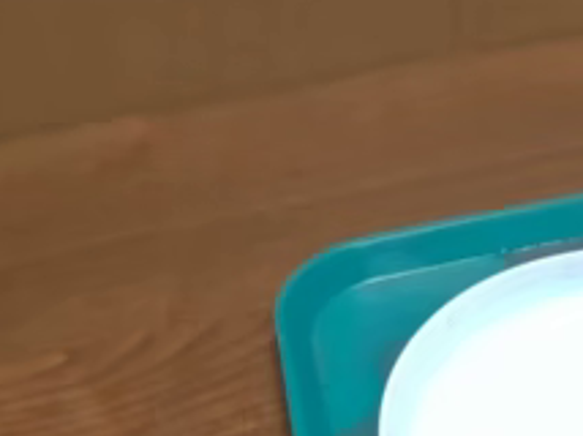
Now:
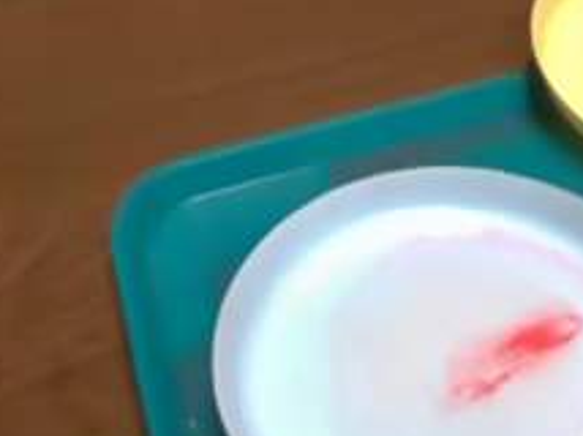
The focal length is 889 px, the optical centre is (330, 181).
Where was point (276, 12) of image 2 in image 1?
[452, 121]
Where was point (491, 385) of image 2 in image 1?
out of view
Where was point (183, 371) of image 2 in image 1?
out of view
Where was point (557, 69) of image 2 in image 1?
out of view
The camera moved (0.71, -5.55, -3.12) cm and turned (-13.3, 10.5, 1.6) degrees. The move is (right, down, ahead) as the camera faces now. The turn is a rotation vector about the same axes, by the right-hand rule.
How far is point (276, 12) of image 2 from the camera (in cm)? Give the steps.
In image 1: (452, 121)
Lens distortion: small
Corrected for the turn = (452, 121) rotated by (13.3, -10.5, -1.6) degrees = (285, -94)
Parallax in y = -94 - 12 = -106 px
Pixels from centre = -94 - 181 = -275 px
Depth = (focal length * move down - pixels from centre * move ahead) / parallax = (889 * (-5.55) - (-275) * (-3.12)) / (-106) = (-4933.95 - 858) / (-106) = -5791.95 / (-106) = 54.6 cm
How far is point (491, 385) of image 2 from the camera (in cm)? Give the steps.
In image 1: out of view, so can't triangulate
Depth by eye ≈ 34.1 cm
